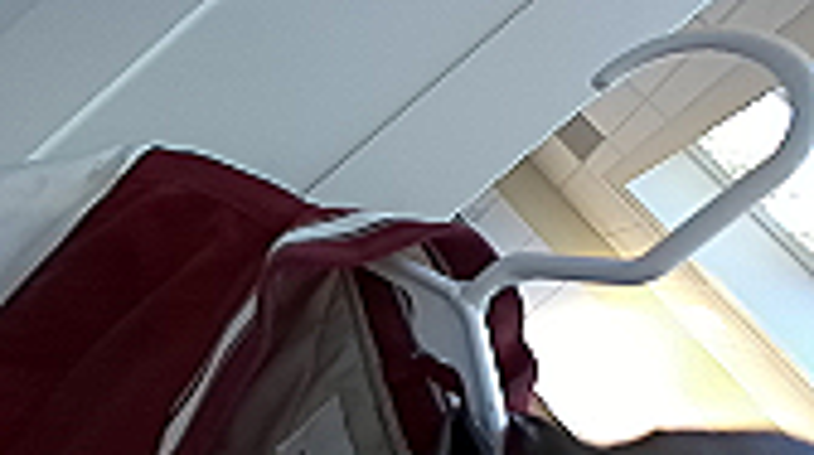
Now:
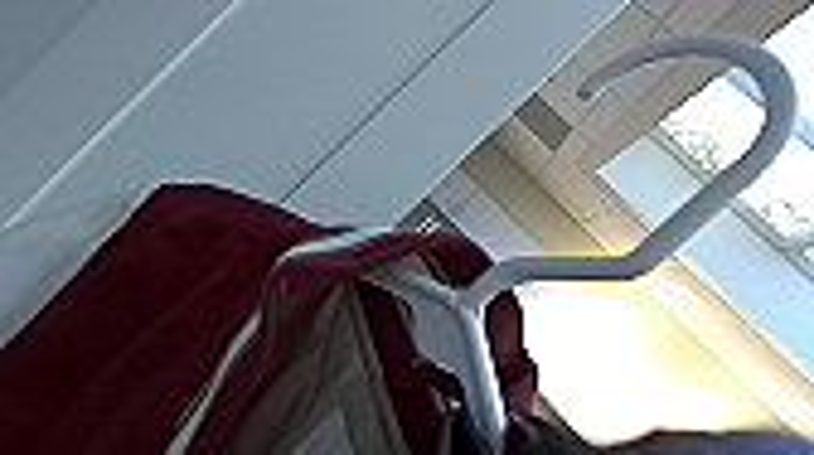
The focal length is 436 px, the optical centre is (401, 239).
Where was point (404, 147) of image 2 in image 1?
[450, 142]
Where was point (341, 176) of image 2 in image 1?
[372, 172]
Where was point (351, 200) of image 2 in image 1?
[382, 202]
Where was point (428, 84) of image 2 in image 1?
[483, 67]
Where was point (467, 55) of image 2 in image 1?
[533, 35]
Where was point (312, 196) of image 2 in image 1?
[335, 194]
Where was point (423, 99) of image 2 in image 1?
[476, 85]
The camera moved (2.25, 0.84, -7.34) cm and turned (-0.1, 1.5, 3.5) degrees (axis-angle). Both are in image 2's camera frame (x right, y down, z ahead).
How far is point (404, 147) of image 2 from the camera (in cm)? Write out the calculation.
In image 1: (450, 142)
Lens distortion: small
Without the rotation = (450, 142) rotated by (0.1, -1.5, -3.5) degrees = (432, 139)
Disparity in x = 432 - 404 = 28 px
Pixels from centre = 432 - 401 = 31 px
Depth = (focal length * move right - pixels from centre * move ahead) / disparity = (436 * 2.25 - 31 * (-7.34)) / 28 = (981 - (-227.54)) / 28 = 1208.54 / 28 = 43.2 cm
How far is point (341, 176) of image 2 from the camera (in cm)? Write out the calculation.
In image 1: (372, 172)
Lens distortion: small
Without the rotation = (372, 172) rotated by (0.1, -1.5, -3.5) degrees = (356, 173)
Disparity in x = 356 - 341 = 15 px
Pixels from centre = 356 - 401 = -45 px
Depth = (focal length * move right - pixels from centre * move ahead) / disparity = (436 * 2.25 - (-45) * (-7.34)) / 15 = (981 - 330.3) / 15 = 650.7 / 15 = 43.4 cm
